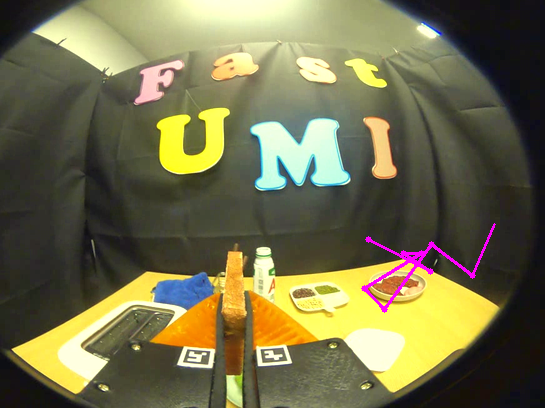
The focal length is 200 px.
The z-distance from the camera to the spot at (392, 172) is 761 mm.
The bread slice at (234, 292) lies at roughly 121 mm from the camera.
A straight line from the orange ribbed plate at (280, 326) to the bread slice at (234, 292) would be 44 mm long.
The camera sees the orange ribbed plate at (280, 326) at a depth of 89 mm.
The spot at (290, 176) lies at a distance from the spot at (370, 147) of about 376 mm.
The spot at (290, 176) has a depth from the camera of 739 mm.
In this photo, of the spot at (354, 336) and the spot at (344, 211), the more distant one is the spot at (344, 211).
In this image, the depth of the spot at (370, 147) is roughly 753 mm.
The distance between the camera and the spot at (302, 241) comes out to 744 mm.
